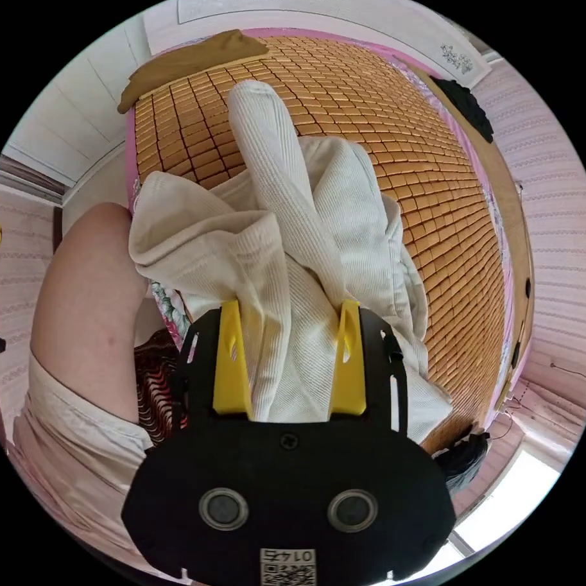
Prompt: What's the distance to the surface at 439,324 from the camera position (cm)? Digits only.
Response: 30.9

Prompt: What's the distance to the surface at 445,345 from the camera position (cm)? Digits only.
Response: 31.8

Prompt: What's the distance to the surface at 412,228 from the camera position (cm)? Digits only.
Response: 27.4

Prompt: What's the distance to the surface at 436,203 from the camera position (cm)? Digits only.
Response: 28.5

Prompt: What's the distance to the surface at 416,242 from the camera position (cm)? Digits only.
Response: 27.8

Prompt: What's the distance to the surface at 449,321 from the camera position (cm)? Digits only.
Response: 31.7

